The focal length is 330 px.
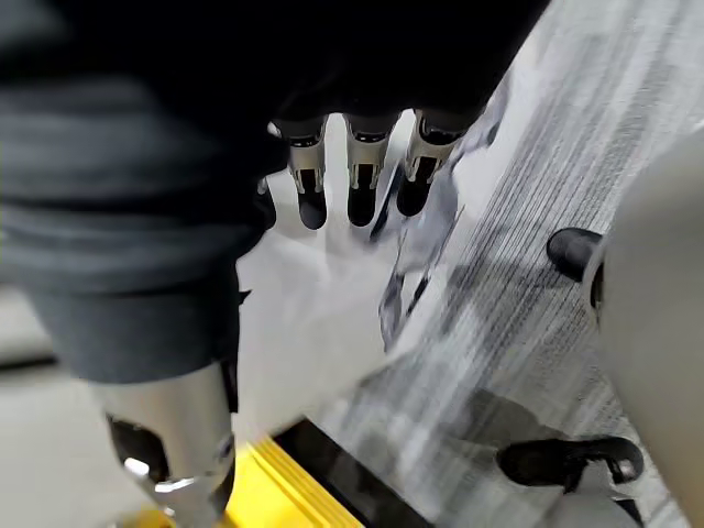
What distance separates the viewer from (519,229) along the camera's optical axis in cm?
53.4

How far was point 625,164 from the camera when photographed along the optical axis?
0.464 m

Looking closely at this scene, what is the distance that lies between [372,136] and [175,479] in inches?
4.77

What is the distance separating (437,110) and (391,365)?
0.613 metres

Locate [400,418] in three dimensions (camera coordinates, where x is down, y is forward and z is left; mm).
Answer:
(271, 646, -114)

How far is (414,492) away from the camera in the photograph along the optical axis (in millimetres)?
639

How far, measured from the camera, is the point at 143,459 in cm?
7.5

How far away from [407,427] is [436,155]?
24.40 inches

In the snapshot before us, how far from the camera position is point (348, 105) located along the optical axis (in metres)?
0.068

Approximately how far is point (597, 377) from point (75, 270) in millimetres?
617

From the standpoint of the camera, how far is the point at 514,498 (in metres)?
0.555

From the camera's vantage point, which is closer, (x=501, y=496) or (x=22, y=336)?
(x=22, y=336)

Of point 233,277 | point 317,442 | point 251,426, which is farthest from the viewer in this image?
point 317,442

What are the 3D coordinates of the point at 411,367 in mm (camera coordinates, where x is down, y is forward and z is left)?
(169, 630, -132)

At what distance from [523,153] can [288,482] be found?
647mm

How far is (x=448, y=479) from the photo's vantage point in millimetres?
607

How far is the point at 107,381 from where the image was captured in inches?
2.50

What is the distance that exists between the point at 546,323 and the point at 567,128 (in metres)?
0.298

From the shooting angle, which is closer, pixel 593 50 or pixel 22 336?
pixel 22 336

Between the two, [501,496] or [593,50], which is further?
[501,496]

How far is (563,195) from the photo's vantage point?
503 millimetres

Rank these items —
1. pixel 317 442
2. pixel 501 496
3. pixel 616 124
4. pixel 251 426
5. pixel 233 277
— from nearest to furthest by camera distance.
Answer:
pixel 233 277 < pixel 251 426 < pixel 616 124 < pixel 501 496 < pixel 317 442

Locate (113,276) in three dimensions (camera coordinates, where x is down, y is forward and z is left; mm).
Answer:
(0, 53, 37)
